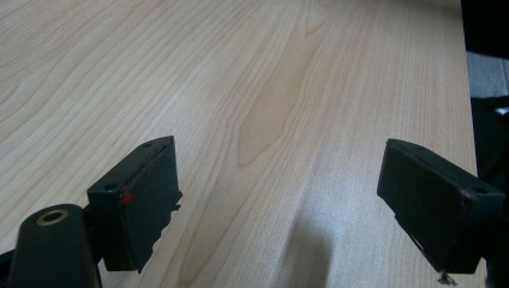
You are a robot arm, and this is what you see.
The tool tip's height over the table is 0.021 metres.
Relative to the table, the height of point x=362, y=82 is 0.000 metres.
